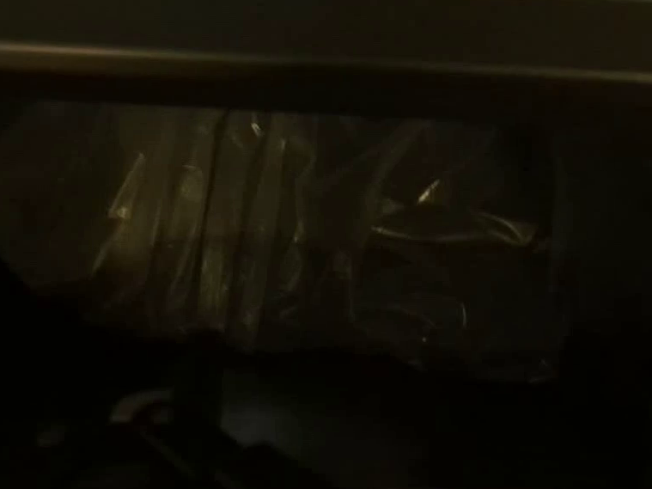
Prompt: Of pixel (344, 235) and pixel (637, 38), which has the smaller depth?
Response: pixel (637, 38)

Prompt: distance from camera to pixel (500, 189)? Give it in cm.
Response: 52.7 cm

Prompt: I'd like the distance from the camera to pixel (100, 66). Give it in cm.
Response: 12.4 cm

